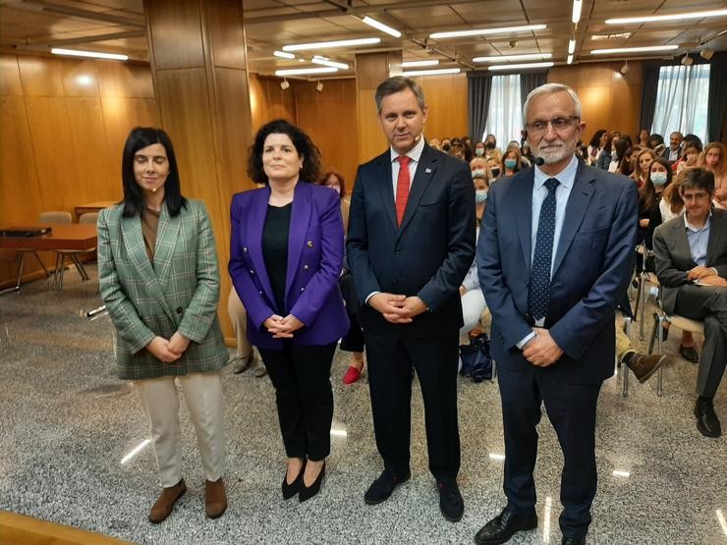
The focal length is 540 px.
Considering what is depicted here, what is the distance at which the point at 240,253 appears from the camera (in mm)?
2479

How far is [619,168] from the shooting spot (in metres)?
7.07

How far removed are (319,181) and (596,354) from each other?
1.44 meters

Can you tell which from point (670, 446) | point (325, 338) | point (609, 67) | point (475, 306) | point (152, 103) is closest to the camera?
point (325, 338)

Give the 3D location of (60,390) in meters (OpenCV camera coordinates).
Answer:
(-2.30, 0.90, 4.11)

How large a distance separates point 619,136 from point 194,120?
9.50m

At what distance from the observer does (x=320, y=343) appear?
2.49m

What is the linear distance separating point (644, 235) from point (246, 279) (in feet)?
13.6

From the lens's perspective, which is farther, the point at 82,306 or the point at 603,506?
the point at 82,306

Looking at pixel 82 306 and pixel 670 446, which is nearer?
pixel 670 446

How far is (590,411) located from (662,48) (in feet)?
38.1

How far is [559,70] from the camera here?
14586mm

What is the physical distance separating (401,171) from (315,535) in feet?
5.53

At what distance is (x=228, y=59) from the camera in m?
4.26

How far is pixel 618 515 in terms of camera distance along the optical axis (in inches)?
99.3

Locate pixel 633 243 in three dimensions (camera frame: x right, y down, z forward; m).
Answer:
(0.95, -0.10, 1.91)

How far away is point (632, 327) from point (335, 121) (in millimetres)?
12707

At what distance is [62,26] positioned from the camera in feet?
20.2

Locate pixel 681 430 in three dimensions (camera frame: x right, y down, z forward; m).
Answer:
(1.90, 0.95, 3.24)

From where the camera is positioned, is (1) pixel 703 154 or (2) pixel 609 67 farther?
(2) pixel 609 67

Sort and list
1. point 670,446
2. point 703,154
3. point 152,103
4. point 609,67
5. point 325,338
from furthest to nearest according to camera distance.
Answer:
point 609,67
point 152,103
point 703,154
point 670,446
point 325,338

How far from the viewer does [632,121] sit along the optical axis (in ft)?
47.2

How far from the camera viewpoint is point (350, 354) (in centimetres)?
451
